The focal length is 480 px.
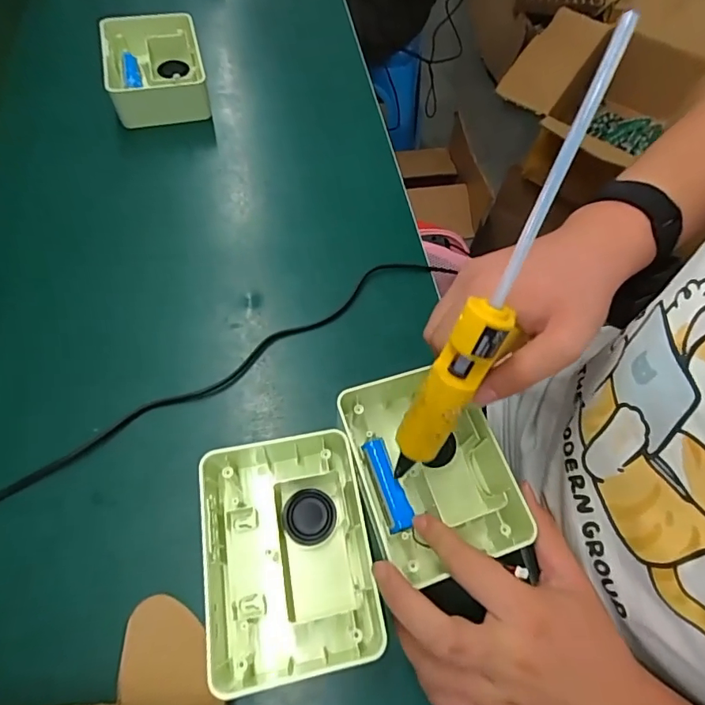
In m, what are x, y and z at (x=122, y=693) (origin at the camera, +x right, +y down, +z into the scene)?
(-0.141, 0.209, 0.313)

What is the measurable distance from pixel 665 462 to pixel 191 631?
0.323 metres

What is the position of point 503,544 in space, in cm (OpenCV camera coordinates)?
(10.6, 13.3, 34.0)

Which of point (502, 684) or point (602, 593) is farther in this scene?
point (602, 593)

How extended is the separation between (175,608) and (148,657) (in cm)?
2.9

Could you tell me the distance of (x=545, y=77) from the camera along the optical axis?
900 millimetres

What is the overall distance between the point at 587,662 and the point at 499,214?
1026mm

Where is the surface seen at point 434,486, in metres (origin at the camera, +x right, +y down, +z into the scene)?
(0.064, 0.104, 0.379)

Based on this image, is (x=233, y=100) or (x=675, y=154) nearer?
(x=675, y=154)

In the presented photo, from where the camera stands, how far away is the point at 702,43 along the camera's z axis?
93.5 cm

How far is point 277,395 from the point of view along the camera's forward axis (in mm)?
411

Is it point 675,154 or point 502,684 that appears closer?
point 502,684

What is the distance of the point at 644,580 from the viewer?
30.4cm

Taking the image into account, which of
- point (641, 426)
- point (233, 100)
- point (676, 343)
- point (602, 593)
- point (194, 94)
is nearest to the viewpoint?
point (676, 343)

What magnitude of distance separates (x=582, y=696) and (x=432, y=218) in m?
0.978

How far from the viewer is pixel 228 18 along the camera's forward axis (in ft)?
2.245

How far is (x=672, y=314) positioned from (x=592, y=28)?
101.3 cm

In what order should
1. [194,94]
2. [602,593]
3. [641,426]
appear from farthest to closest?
[194,94] > [602,593] > [641,426]

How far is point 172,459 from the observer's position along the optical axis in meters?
0.385

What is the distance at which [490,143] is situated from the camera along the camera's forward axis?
1796mm

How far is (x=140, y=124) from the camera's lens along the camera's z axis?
54.2 centimetres

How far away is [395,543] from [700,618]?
187mm

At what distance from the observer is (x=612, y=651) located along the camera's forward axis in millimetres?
290
